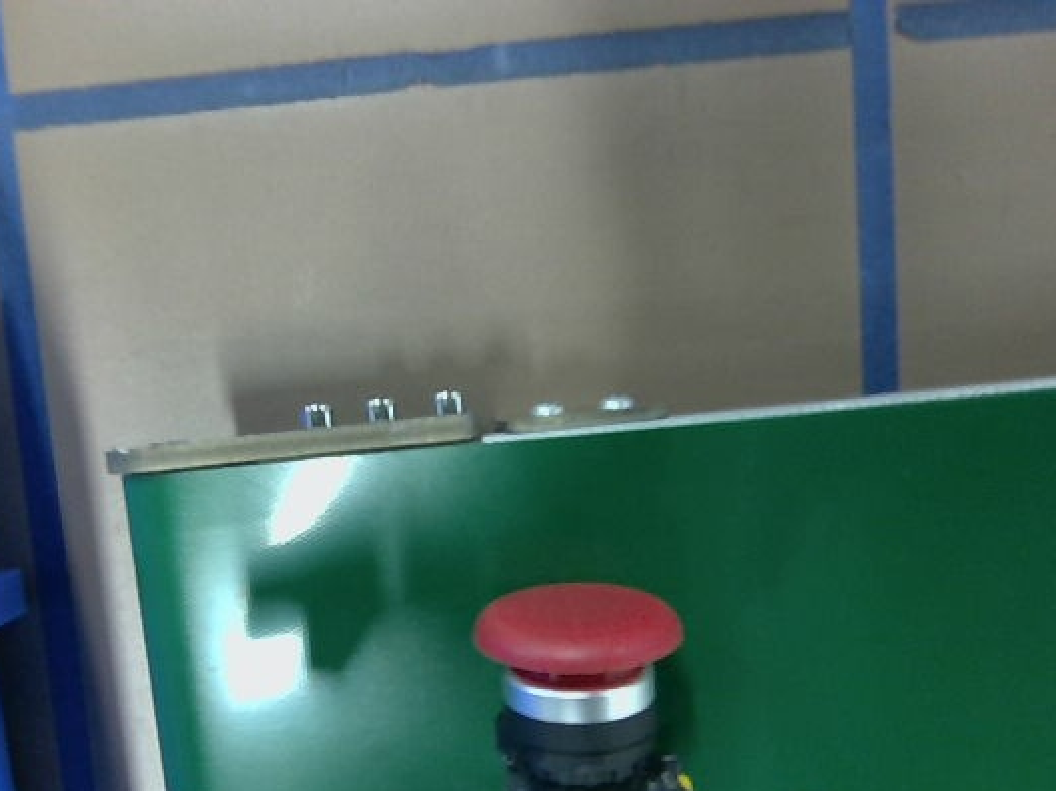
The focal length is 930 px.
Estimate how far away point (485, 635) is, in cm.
19.7
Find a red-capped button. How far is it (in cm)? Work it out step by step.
Position in the image: (596, 631)
Edge pixels: (475, 632), (682, 632)
Apparent size = 682 - 475 = 207 px
Real size ~ 4.3 cm
Depth = focal length * real size / apparent size = 930 * 4.3 / 207 = 19.3 cm
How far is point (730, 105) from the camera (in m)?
0.25
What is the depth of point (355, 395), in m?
0.27
